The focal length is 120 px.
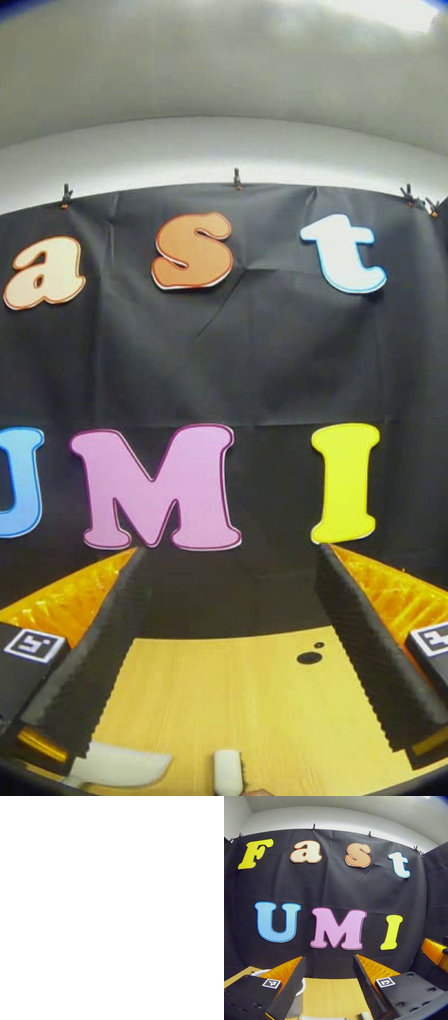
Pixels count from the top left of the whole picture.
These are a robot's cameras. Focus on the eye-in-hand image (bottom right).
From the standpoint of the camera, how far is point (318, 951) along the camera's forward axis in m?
0.681

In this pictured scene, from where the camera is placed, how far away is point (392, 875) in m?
0.743

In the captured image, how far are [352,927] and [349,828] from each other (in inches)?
33.53

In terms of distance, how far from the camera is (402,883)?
0.760m

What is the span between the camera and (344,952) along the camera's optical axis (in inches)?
27.89

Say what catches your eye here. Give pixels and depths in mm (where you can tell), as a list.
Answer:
- light wooden table (327, 993): 518 mm
- round white garbage bin (259, 973)
- black cloth back wall (327, 890): 684 mm

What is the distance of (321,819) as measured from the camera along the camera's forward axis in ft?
2.318

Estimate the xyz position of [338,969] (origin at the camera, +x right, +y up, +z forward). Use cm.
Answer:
(2.8, -47.7, 70.1)

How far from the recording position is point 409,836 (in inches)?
33.46

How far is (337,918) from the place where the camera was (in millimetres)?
696

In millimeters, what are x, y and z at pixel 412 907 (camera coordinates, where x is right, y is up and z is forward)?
(565, 5, 746)

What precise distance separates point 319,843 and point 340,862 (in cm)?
21.9

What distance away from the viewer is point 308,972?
66.4 cm

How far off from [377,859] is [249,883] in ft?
2.959

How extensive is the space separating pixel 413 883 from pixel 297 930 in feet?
2.997
